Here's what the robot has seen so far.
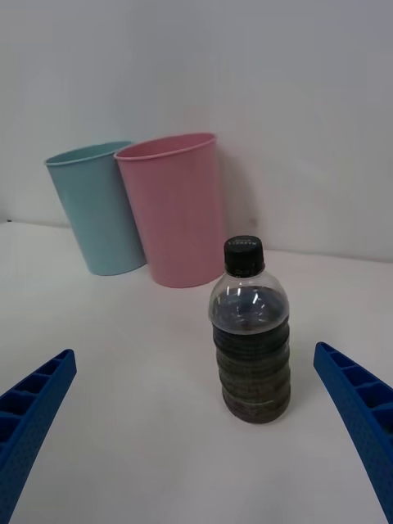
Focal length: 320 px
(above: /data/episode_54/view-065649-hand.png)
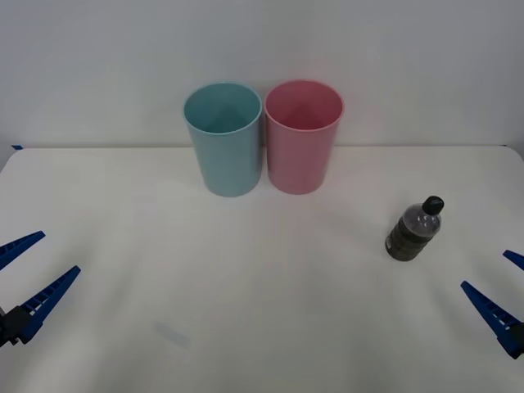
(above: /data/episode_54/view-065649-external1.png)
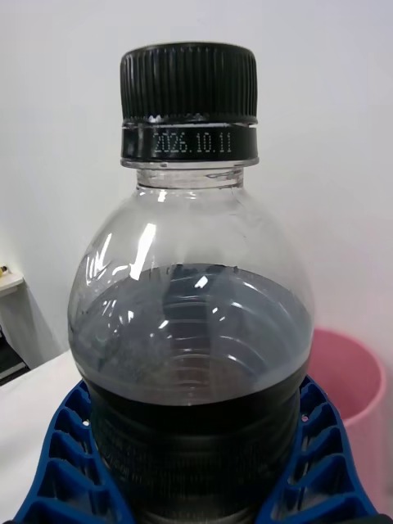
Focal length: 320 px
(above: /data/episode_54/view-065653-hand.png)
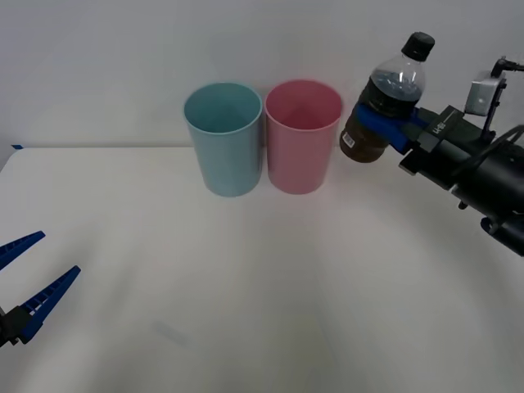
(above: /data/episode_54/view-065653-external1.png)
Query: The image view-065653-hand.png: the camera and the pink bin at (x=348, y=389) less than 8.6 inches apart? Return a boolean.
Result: false
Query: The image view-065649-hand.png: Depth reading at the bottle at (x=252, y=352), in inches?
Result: 10.4
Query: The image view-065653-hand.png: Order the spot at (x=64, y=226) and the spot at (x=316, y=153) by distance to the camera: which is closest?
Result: spot at (x=316, y=153)
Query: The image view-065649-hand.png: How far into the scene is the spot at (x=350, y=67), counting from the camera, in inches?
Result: 16.4
